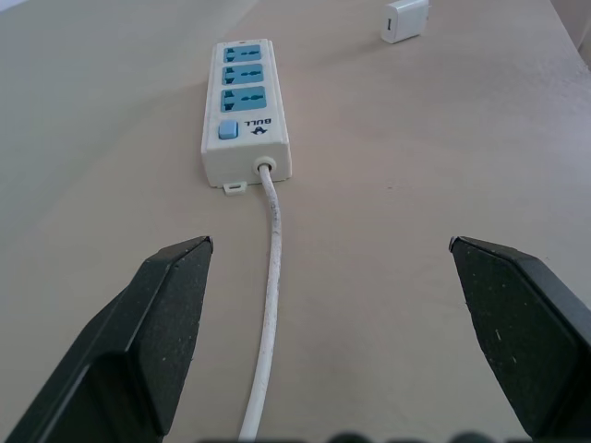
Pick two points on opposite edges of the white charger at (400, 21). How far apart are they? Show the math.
Actual size ≈ 4.8 cm
Edge pixels: (381, 21), (426, 21)
Apparent size = 426 − 381 = 45 px
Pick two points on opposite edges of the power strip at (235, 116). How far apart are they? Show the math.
Actual size ≈ 5.1 cm
Edge pixels: (204, 121), (282, 111)
Apparent size = √((282 − 204)² + (121 − 111)²) = 79 px
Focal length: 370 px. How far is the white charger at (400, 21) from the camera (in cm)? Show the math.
Depth = focal length × actual size / apparent size = 370 × 4.8 / 45 = 39.5 cm
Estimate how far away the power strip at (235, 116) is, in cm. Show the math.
Depth = focal length × actual size / apparent size = 370 × 5.1 / 79 = 23.9 cm
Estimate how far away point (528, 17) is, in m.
0.414
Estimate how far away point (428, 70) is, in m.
0.340
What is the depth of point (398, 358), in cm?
15.7
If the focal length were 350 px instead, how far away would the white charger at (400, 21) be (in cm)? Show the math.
Depth = focal length × actual size / apparent size = 350 × 4.8 / 45 = 37.3 cm
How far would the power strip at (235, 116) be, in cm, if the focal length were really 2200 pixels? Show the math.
Depth = focal length × actual size / apparent size = 2200 × 5.1 / 79 = 142.0 cm
